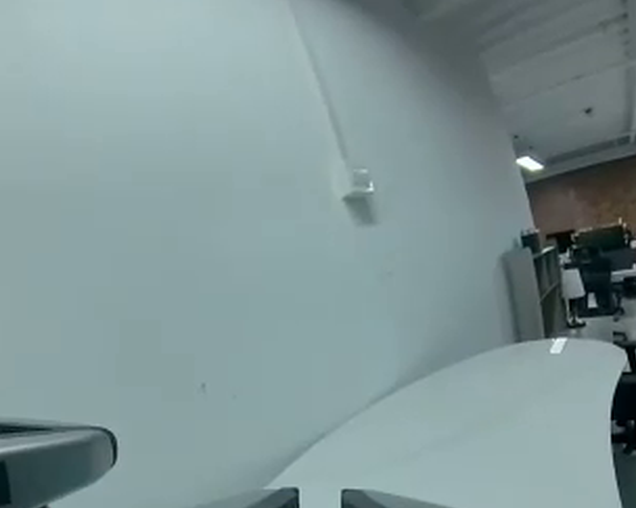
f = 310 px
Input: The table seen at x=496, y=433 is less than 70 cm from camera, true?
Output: yes
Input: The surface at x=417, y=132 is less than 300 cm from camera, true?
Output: yes
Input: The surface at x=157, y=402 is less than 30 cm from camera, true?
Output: no
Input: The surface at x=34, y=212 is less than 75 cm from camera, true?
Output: yes
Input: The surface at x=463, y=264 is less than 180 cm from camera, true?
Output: yes
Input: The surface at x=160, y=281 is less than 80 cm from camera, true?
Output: yes
